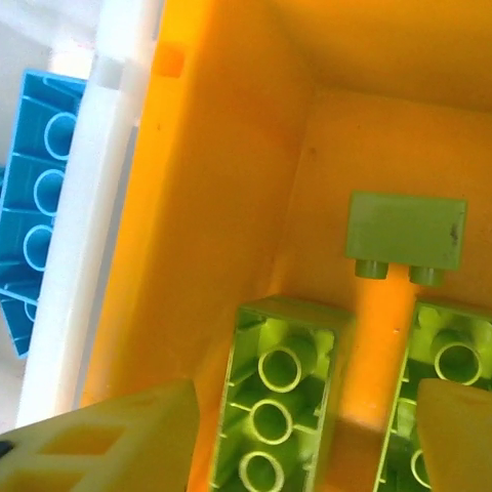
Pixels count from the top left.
To approach the green brick near (458, 343) from its side facing toward the gripper, should you come in from the left or right, in the camera's view? left
From the camera's own point of view, is the green brick near (458, 343) toward its left or right? right
